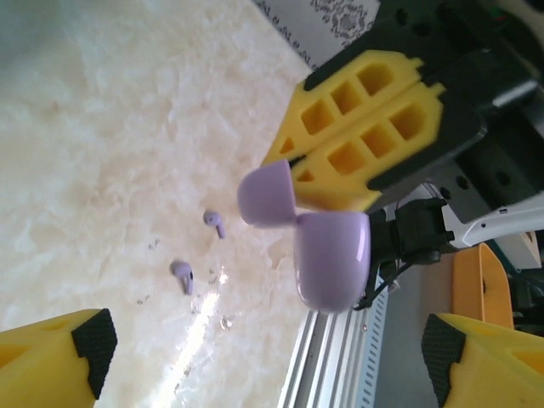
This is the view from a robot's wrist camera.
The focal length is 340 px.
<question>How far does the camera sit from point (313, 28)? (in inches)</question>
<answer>24.7in</answer>
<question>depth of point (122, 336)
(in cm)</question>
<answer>28.9cm</answer>
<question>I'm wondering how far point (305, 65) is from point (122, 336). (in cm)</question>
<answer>52.1cm</answer>
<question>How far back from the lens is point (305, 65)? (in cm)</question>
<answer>60.2cm</answer>
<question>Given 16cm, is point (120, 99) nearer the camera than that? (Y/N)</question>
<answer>N</answer>
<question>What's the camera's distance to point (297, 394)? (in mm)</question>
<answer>391mm</answer>
